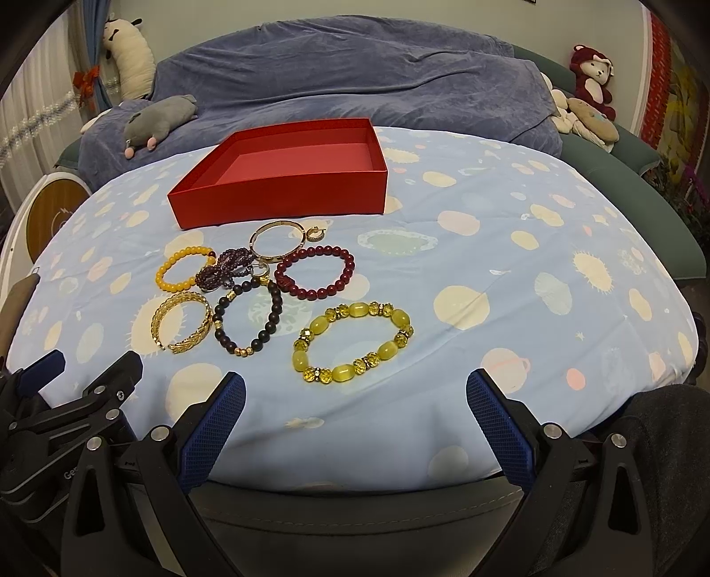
What depth would a depth sensor at the camera report for point 310,388?
A: 0.267 m
B: 0.163 m
B
Guess how far point 560,218 is from the lens.
A: 0.542 m
B: 0.990 m
C: 0.297 m
C
Please identify which of the purple bead bow at pixel 222,271 and the gold cuff at pixel 186,345 is nearest the camera.
A: the gold cuff
B: the purple bead bow
A
Distance of the empty red box at pixel 283,195 from the lens?
A: 0.426 m
B: 0.158 m
C: 0.259 m
C
